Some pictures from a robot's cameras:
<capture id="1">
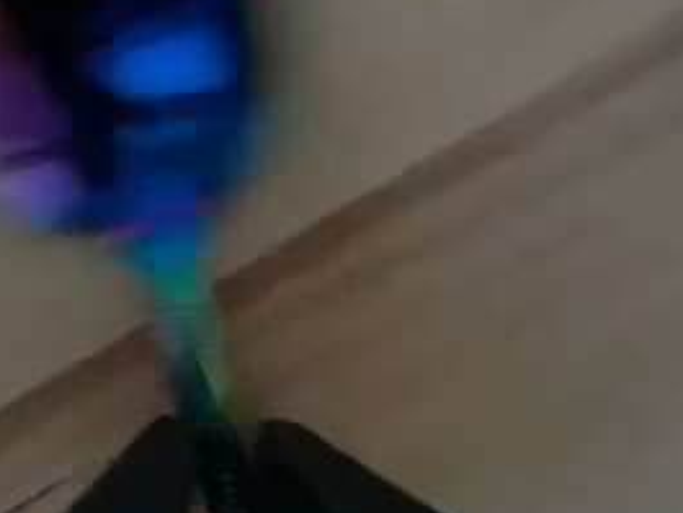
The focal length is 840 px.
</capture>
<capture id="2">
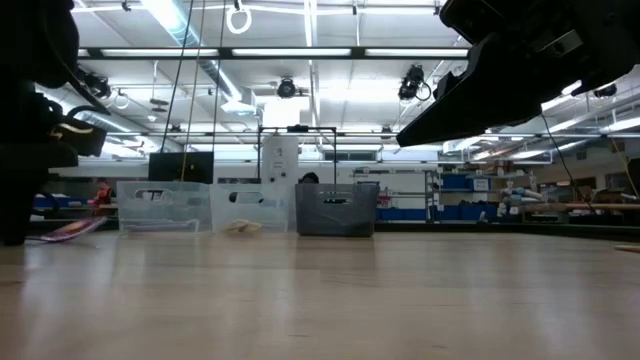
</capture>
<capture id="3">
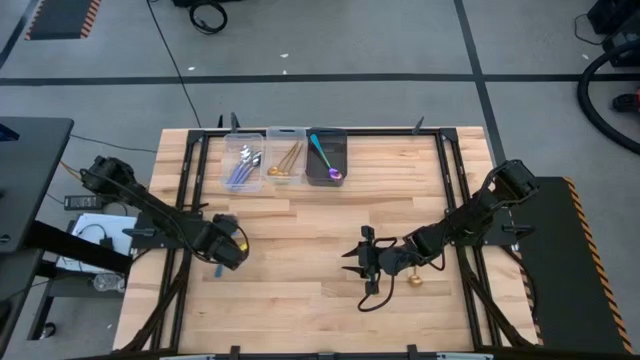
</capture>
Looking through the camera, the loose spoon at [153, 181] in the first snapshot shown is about 8.6 cm away.
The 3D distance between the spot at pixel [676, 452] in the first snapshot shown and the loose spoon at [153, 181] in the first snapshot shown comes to 7.3 cm.
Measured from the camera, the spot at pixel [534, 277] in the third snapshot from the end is 10.7 cm away.
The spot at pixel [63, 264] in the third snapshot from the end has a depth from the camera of 9.9 cm.
